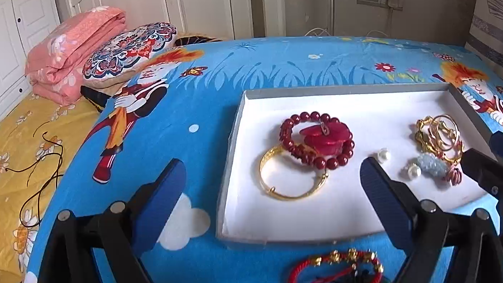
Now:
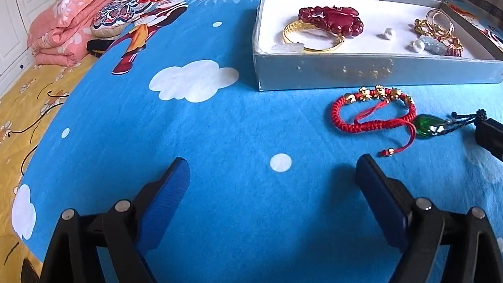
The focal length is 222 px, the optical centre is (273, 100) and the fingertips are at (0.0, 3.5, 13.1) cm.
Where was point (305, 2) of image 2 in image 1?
[290, 107]
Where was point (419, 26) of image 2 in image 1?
[420, 132]
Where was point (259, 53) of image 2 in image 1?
[223, 235]
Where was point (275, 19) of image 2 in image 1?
[254, 134]
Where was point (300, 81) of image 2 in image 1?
[268, 246]
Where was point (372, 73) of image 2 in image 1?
[348, 240]
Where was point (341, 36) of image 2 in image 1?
[325, 170]
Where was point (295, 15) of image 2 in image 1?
[276, 132]
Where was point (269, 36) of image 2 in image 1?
[245, 166]
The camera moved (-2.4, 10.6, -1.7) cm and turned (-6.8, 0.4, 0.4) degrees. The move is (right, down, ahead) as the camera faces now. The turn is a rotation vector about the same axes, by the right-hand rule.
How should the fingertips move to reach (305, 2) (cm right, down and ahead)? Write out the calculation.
In image 1: (290, 107)
Lens distortion: too large to triangulate
Depth: about 27.4 cm
Right of the camera: about 4.3 cm
Down from the camera: about -13.0 cm
From the fingertips = (right, down, depth) - fingertips = (4.3, -13.0, 27.4) - (0.0, 3.5, 13.1) = (4.3, -16.5, 14.3) cm
Would the fingertips close on that exact spot? no
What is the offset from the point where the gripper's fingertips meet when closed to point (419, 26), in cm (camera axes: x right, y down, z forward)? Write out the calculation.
In image 1: (420, 132)
Lens distortion: too large to triangulate
Depth: about 23.0 cm
Right of the camera: about 18.8 cm
Down from the camera: about -9.6 cm
From the fingertips = (right, down, depth) - fingertips = (18.8, -9.6, 23.0) - (0.0, 3.5, 13.1) = (18.8, -13.1, 9.9) cm
Would the fingertips close on that exact spot? no
